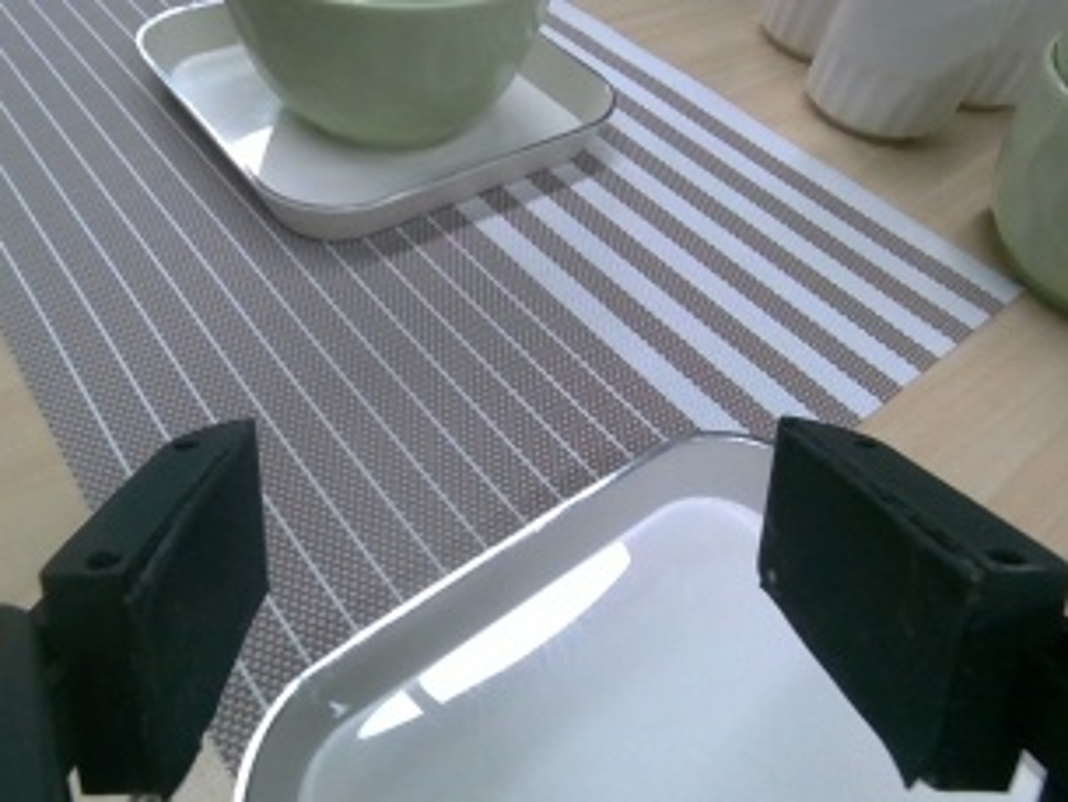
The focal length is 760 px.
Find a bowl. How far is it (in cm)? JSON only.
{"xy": [386, 68], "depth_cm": 23.8}
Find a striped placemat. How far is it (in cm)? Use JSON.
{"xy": [681, 288], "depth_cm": 25.9}
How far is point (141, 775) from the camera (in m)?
0.068
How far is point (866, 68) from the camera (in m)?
0.308
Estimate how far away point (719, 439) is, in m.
0.193
